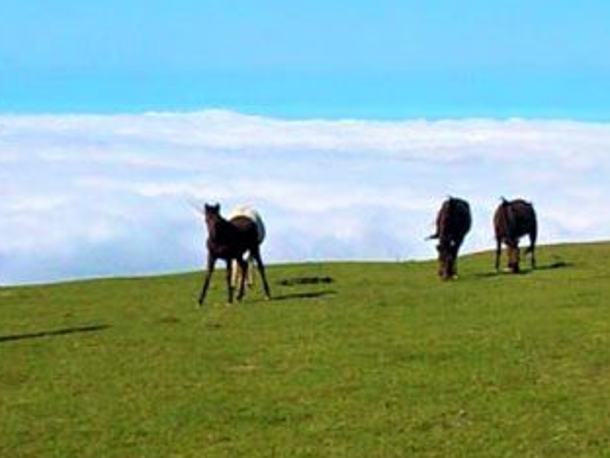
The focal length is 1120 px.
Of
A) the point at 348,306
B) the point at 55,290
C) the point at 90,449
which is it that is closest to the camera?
the point at 90,449

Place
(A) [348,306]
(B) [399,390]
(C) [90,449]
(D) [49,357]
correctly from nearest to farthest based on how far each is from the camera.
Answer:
(C) [90,449] < (B) [399,390] < (D) [49,357] < (A) [348,306]

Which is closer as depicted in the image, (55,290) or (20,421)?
(20,421)

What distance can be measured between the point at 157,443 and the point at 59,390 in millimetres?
4167

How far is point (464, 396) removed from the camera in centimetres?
1946

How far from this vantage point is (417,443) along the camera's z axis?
1671cm

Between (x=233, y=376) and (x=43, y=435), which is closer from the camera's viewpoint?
(x=43, y=435)

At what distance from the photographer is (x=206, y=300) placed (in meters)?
33.6

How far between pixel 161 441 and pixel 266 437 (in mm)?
1600

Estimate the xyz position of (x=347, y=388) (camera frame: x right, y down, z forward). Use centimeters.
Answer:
(72, 282, 2016)

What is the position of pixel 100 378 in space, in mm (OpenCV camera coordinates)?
(-3932, 2886, 21367)

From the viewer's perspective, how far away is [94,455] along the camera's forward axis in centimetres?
1630

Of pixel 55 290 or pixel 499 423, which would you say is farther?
pixel 55 290

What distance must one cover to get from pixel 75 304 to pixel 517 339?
15049mm

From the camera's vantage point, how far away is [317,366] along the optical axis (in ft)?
72.4

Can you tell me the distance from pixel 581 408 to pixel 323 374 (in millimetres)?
4894

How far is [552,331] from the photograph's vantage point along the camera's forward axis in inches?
995

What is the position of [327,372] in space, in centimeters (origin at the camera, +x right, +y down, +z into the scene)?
(40, 272, 2149)

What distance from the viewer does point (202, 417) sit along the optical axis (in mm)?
18259

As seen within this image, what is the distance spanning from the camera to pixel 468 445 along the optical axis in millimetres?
16538

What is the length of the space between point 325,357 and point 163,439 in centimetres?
648

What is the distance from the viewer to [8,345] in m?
25.4

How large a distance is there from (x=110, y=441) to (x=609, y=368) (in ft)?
31.5
